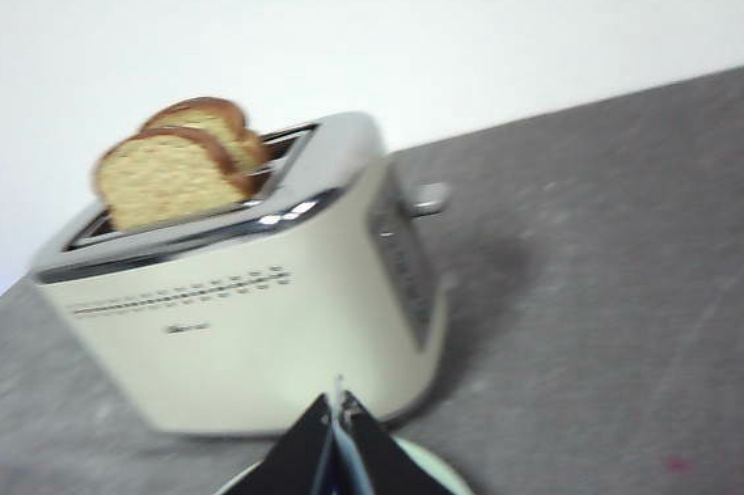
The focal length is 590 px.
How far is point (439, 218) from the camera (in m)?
0.63
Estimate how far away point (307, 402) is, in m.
0.39
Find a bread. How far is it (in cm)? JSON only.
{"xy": [163, 178], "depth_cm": 35.7}
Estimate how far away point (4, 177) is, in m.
0.96
